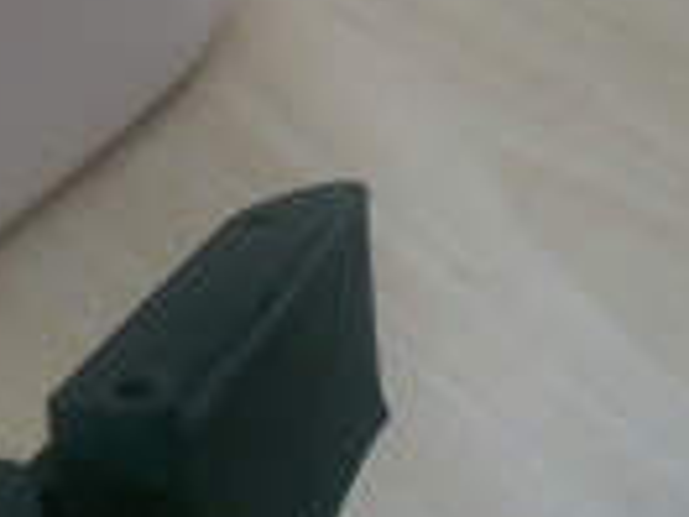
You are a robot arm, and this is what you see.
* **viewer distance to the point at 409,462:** 17.2 centimeters
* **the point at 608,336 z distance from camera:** 17.5 centimeters
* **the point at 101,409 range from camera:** 7.1 centimeters
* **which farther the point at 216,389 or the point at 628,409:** the point at 628,409
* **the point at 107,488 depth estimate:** 7.2 centimeters
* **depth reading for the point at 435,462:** 17.1 centimeters
